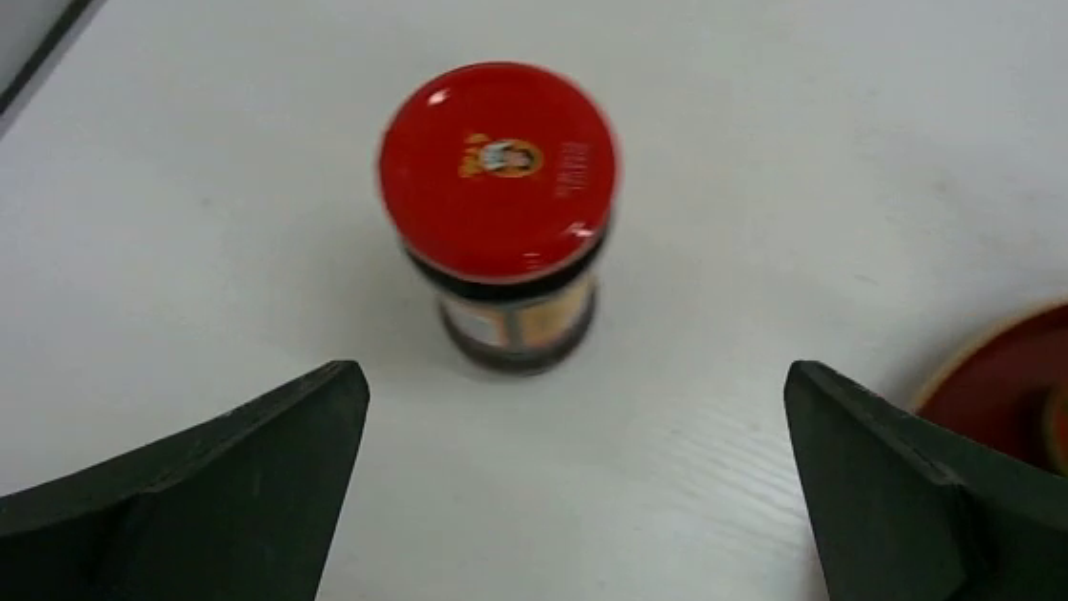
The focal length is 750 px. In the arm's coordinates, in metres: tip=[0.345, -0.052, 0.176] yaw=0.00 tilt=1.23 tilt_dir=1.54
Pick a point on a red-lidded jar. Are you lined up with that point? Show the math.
Red-lidded jar: at (498, 170)
Going straight down, the gripper lands at: (549, 477)
Gap right in the image ≈ -0.019 m
Gap up in the image ≈ 0.065 m
Image right, in the arm's axes = (cos(yaw), sin(yaw)) = (cos(0.00), sin(0.00)) = (1.000, 0.000)
Image up, in the arm's axes = (-sin(yaw), cos(yaw)) = (0.000, 1.000)
Move = gap right × image right + gap up × image up = -0.019 × (1.000, 0.000) + 0.065 × (0.000, 1.000) = (-0.019, 0.065) m
New position = tip + move = (0.345, -0.052) + (-0.019, 0.065) = (0.326, 0.013) m
Length of the move = √((-0.019)² + 0.065²) = 0.068 m
Lined up (within 0.02 m)? 0.068 ≥ 0.02, so no
